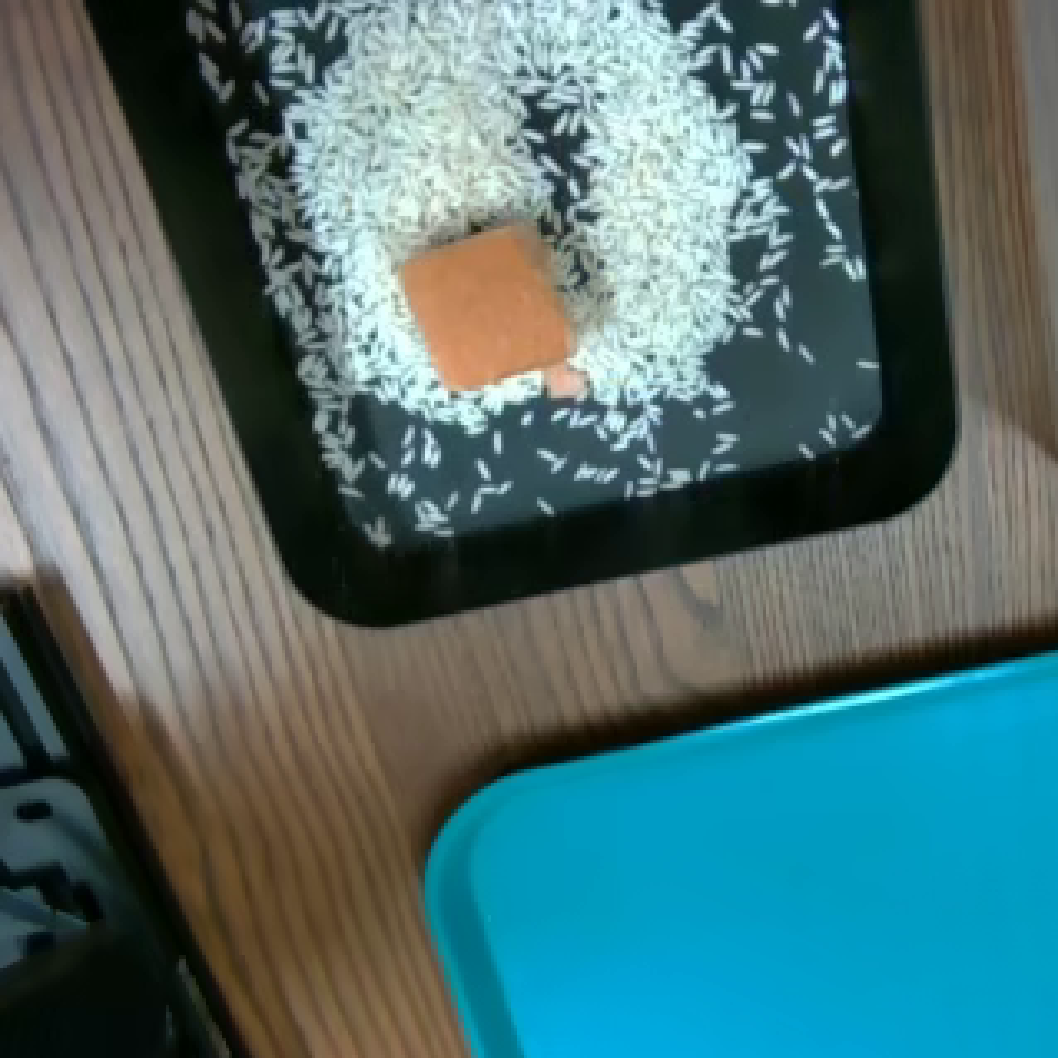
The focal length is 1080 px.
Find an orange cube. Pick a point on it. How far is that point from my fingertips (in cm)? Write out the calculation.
Where the fingertips would meet: pixel (663, 981), depth ≈ 9.5 cm
Orange cube: pixel (485, 313), depth ≈ 28.1 cm
Ahead = object depth - fingertip depth = 28.1 - 9.5 = 18.6 cm
Right of the fingertips ≈ -4.8 cm
Down from the fingertips ≈ -10.9 cm
Straight-line distance = √(ahead² + right² + down²) = √(18.6² + (-4.8)² + (-10.9)²) = 22.1 cm
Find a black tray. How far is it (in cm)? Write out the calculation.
Location: (356, 568)
Edge pixels: (198, 317), (940, 237)
Size in pixels = √((940 - 198)² + (317 - 237)²) = 746 px
Real size ≈ 20.3 cm
Distance from the camera = focal length · real size / size in pixels = 1080 · 20.3 / 746 = 29.4 cm
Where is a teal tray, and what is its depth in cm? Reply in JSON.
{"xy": [1003, 897], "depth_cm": 39.8}
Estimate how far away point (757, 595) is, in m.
0.35
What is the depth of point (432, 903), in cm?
36.1
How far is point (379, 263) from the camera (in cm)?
29.6
